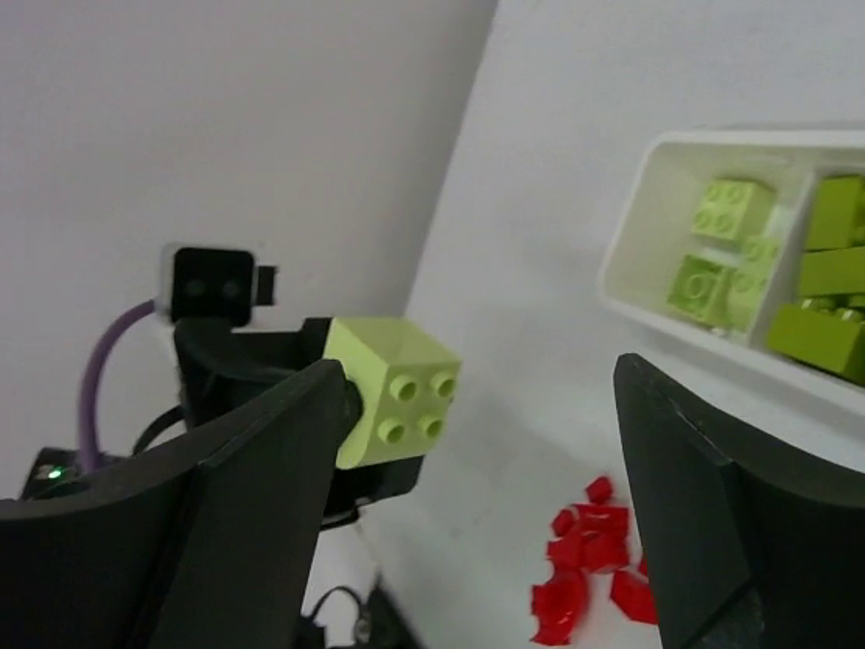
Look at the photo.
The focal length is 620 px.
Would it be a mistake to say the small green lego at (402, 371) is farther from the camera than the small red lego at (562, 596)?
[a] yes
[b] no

a

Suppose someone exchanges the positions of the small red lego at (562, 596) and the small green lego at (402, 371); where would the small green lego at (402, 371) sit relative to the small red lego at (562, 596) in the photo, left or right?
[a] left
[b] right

b

